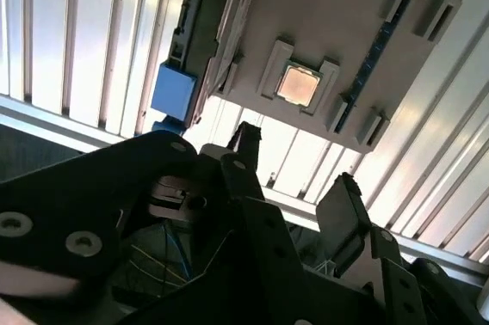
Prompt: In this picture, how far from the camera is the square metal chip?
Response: 32.3 centimeters.

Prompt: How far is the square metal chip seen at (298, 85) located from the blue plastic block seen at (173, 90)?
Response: 16.1 centimeters.

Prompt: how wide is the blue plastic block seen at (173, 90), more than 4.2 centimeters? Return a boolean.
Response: False

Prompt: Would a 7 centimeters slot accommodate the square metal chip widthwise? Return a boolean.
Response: True

